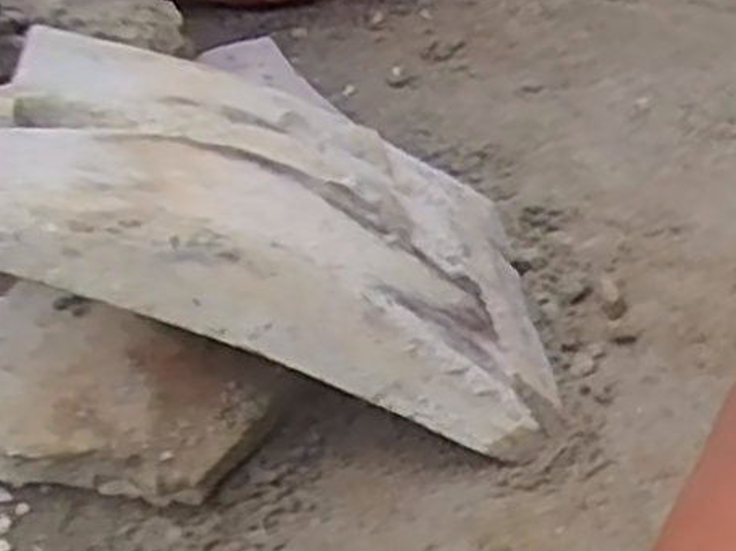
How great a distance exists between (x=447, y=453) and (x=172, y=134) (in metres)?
0.208

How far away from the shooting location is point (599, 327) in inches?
24.61

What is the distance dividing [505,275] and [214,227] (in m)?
0.208

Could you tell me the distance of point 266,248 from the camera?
0.498 m

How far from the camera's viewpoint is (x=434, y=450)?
56.0cm

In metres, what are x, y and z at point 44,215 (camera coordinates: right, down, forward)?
(-0.135, -0.025, 0.464)

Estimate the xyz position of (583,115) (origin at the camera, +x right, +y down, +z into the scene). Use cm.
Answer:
(15.8, -11.7, 80.9)

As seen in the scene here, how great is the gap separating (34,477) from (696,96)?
1.857 ft

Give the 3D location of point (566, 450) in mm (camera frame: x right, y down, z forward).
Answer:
(99, 87, 549)

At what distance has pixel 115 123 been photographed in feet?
1.771

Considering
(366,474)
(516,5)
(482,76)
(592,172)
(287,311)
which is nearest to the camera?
(287,311)

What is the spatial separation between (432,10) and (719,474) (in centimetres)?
83.0

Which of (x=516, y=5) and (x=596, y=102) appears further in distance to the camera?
(x=516, y=5)

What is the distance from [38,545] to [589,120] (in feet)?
1.596

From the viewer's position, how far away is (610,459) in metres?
0.545

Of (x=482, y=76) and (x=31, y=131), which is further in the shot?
(x=482, y=76)

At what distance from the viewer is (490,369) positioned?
0.547 m

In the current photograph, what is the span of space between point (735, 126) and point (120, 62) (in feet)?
1.453

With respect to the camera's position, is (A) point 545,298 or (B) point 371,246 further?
(A) point 545,298

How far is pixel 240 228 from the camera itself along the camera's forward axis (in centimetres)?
49.6

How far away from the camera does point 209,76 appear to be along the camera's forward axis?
1.940 ft

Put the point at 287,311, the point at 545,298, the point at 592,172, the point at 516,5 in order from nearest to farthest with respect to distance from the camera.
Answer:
the point at 287,311
the point at 545,298
the point at 592,172
the point at 516,5

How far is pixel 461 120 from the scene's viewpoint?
0.813m
